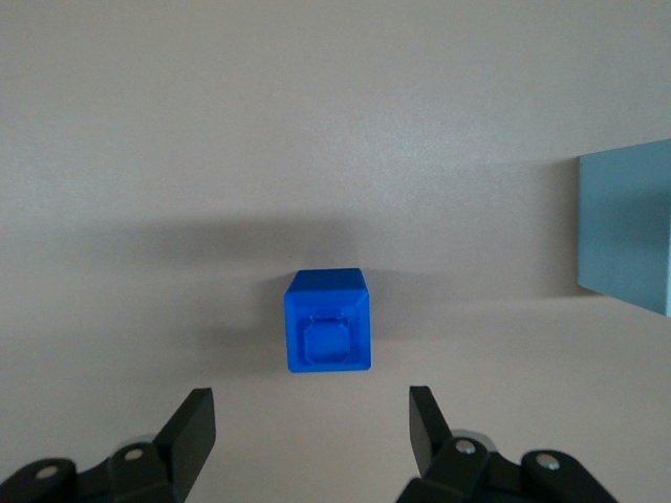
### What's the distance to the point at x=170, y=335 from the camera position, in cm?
about 28.5 centimetres

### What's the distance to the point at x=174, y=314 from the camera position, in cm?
about 28.3 centimetres

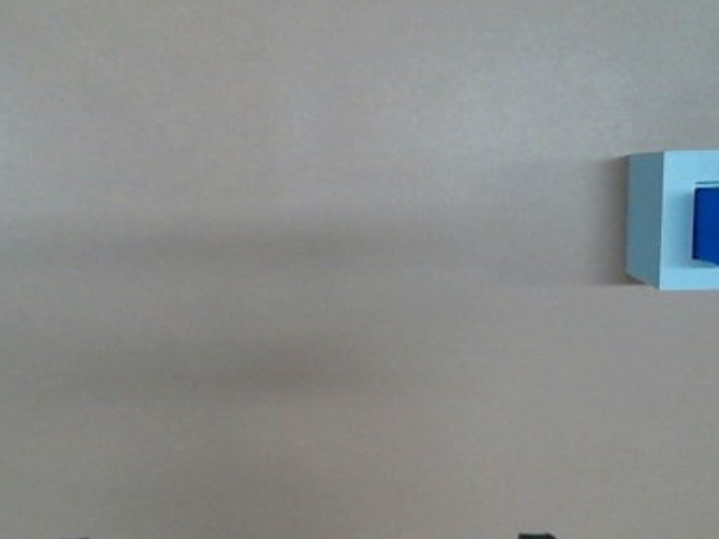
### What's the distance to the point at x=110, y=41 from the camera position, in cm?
about 55.8 centimetres

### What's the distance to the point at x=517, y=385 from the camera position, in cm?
about 56.6 centimetres

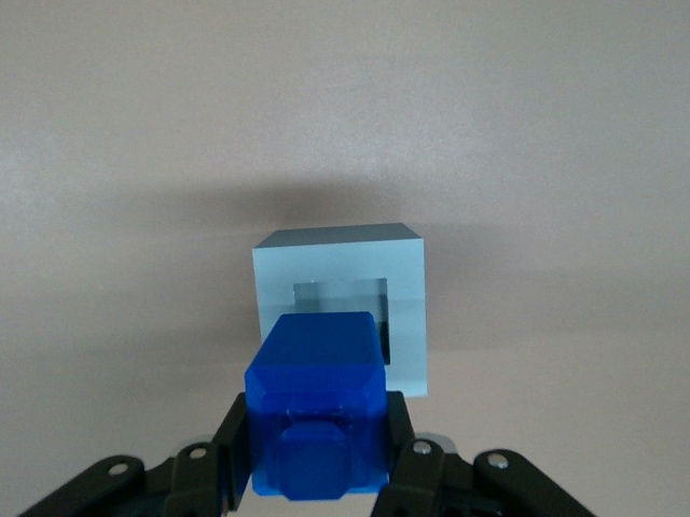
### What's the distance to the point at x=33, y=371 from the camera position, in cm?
about 30.9 centimetres

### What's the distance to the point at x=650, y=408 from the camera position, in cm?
about 32.6 centimetres

